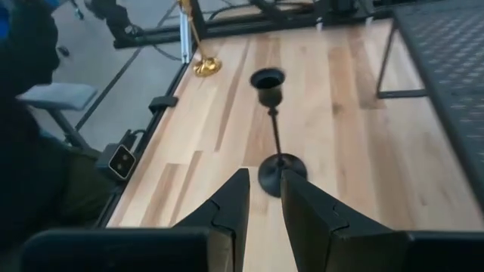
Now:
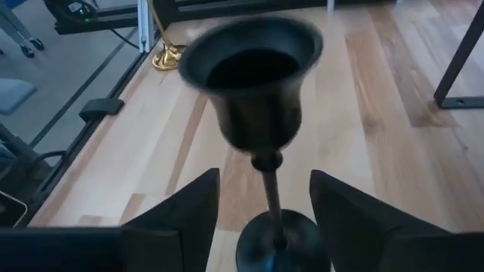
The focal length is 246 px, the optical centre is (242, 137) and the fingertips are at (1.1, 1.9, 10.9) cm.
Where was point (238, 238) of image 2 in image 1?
[258, 170]
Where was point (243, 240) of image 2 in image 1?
[261, 168]
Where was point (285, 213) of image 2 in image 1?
[284, 154]
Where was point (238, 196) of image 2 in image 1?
[257, 150]
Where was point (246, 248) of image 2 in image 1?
[263, 170]
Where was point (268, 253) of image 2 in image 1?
[275, 169]
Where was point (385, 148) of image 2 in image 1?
[342, 122]
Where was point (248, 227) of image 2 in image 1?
[263, 164]
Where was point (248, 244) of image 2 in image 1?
[264, 169]
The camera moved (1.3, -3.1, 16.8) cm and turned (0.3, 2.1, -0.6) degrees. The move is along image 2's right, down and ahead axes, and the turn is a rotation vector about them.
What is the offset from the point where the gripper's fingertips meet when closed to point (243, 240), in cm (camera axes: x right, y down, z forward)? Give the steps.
In image 1: (261, 168)
Lens distortion: small
With the camera's turn undone = (261, 168) rotated by (-0.3, -2.1, 0.6) degrees = (252, 169)
Parallax in y = 169 - 240 = -71 px
Pixels from centre = 169 - 137 = 32 px
Depth = (focal length * move down - pixels from centre * move ahead) / parallax = (246 * (-3.1) - 32 * 16.8) / (-71) = (-762.6 - 537.6) / (-71) = -1300.2 / (-71) = 18.3 cm
Right of the camera = (x - centre x) * depth / focal length = (243 - 242) * 18.3 / 246 = 0.1 cm
Down from the camera = (y - centre y) * depth / focal length = (240 - 137) * 18.3 / 246 = 7.7 cm
From the fingertips = (right, down, depth) - fingertips = (0.1, 7.7, 18.3) - (1.1, 1.9, 10.9) = (-1.0, 5.8, 7.4) cm
If I closed now, would that point be between the fingertips? no
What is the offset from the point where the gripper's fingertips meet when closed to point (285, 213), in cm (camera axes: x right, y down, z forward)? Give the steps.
In image 1: (284, 154)
Lens distortion: small
With the camera's turn undone = (284, 154) rotated by (-0.3, -2.1, 0.6) degrees = (275, 156)
Parallax in y = 156 - 213 = -57 px
Pixels from centre = 156 - 137 = 19 px
Depth = (focal length * move down - pixels from centre * move ahead) / parallax = (246 * (-3.1) - 19 * 16.8) / (-57) = (-762.6 - 319.2) / (-57) = -1081.8 / (-57) = 19.0 cm
Right of the camera = (x - centre x) * depth / focal length = (285 - 242) * 19.0 / 246 = 3.3 cm
Down from the camera = (y - centre y) * depth / focal length = (213 - 137) * 19.0 / 246 = 5.9 cm
From the fingertips = (right, down, depth) - fingertips = (3.3, 5.9, 19.0) - (1.1, 1.9, 10.9) = (2.2, 4.0, 8.1) cm
If I closed now, would that point be between the fingertips? no
